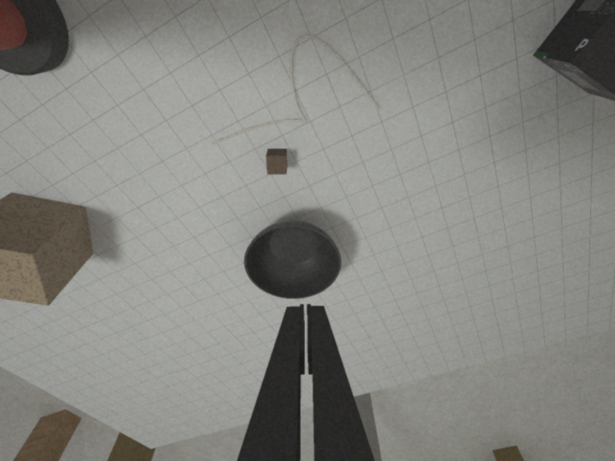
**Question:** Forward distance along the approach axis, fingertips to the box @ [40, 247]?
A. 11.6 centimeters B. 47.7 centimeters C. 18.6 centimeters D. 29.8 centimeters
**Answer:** C. 18.6 centimeters

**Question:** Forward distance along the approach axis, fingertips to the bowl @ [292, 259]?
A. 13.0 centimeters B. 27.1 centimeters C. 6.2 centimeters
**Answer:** B. 27.1 centimeters

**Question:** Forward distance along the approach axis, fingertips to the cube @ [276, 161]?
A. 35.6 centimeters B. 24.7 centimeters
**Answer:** B. 24.7 centimeters

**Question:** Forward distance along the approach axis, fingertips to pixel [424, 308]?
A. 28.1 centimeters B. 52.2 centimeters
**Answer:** A. 28.1 centimeters

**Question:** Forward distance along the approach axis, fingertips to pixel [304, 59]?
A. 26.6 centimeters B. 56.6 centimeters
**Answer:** A. 26.6 centimeters

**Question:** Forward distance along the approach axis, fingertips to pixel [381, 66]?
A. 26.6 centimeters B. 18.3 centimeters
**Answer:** A. 26.6 centimeters

